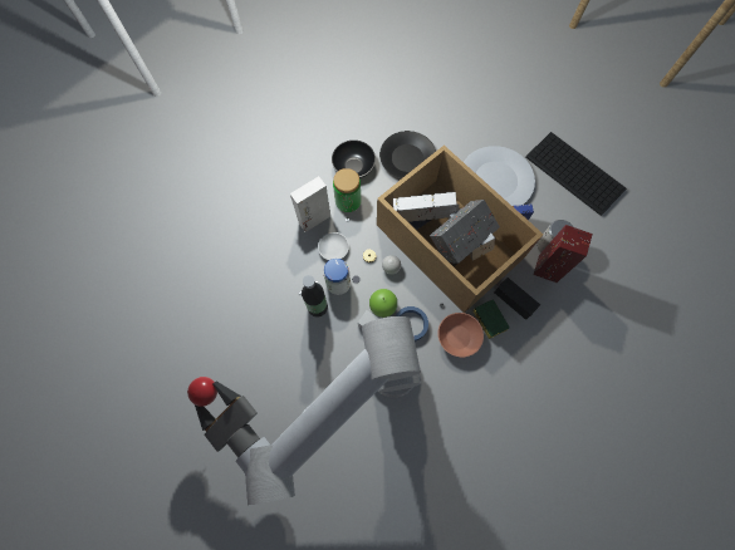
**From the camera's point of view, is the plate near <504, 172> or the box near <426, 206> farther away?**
plate

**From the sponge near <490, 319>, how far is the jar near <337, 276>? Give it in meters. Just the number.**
0.45

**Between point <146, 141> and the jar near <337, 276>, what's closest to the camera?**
jar near <337, 276>

